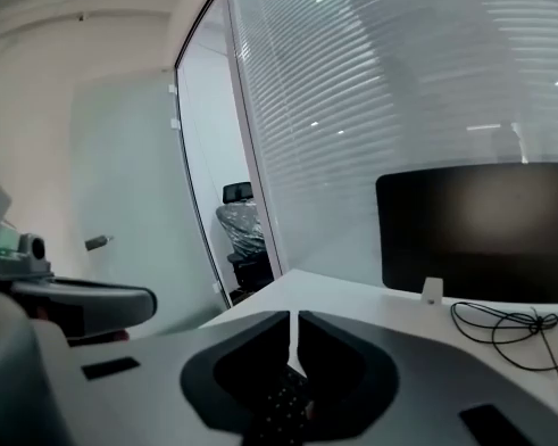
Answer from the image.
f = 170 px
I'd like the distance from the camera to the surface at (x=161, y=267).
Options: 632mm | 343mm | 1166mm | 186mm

1166mm

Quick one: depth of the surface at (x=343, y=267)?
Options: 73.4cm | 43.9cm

43.9cm

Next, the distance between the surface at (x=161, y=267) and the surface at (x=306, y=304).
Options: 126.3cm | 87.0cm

126.3cm

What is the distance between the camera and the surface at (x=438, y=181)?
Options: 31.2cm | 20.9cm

20.9cm

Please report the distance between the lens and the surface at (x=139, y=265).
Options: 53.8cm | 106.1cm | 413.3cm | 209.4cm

106.1cm

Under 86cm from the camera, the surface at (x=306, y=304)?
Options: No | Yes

Yes

